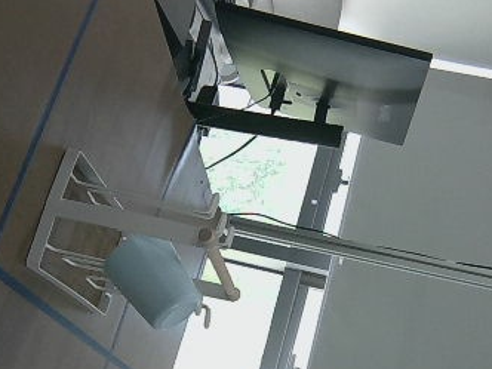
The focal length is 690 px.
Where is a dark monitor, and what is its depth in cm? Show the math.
Pixel: (320, 74)
Endpoints: (229, 52), (416, 99)
Span in the image = √((416 − 229)² + (99 − 52)²) = 193 px
True span ≈ 31.1 cm
Depth = focal length × true span / span in the image = 690 × 31.1 / 193 = 111.2 cm
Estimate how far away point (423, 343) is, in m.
2.577
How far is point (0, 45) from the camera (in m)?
0.557
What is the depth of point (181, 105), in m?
1.044
